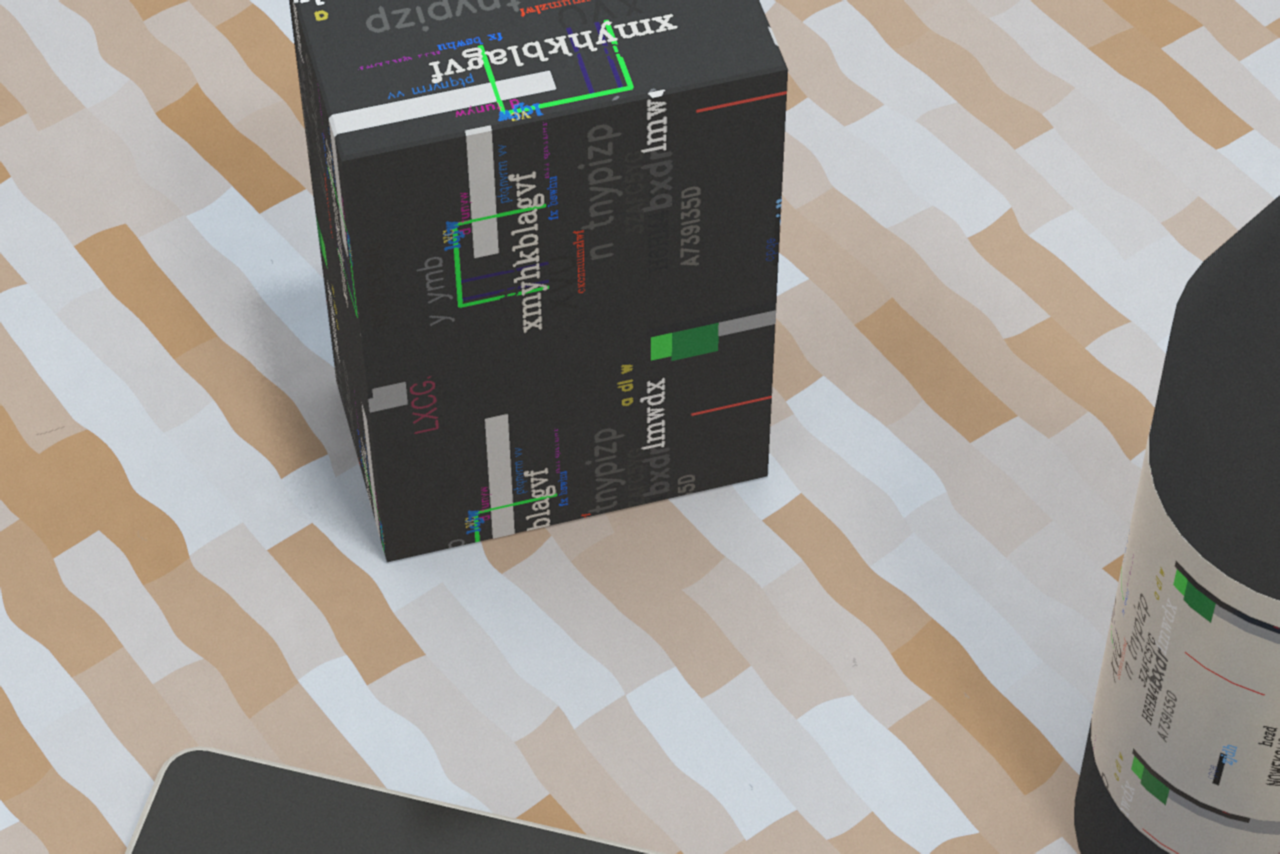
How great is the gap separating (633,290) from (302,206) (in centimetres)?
16.7

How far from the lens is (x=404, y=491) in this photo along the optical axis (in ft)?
2.705

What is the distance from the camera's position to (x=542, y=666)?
2.718ft

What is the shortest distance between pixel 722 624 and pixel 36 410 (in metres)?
0.196

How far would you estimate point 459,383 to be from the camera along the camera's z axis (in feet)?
2.612

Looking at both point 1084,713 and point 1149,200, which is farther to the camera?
point 1149,200

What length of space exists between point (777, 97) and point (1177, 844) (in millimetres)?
194

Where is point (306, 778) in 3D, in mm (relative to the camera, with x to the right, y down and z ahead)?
(-82, 86, 799)

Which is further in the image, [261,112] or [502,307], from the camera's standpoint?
[261,112]

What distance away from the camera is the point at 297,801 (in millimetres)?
795

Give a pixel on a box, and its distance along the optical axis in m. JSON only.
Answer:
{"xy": [545, 251], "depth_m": 0.766}

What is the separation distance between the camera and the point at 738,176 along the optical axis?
76.3 cm

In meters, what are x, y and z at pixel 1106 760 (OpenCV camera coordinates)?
(0.108, 0.077, 0.755)

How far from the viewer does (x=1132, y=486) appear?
862mm

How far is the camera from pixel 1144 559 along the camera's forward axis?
0.694 metres

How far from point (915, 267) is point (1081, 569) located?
10.9 centimetres

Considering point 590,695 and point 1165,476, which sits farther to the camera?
point 590,695

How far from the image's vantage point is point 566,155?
74.1cm
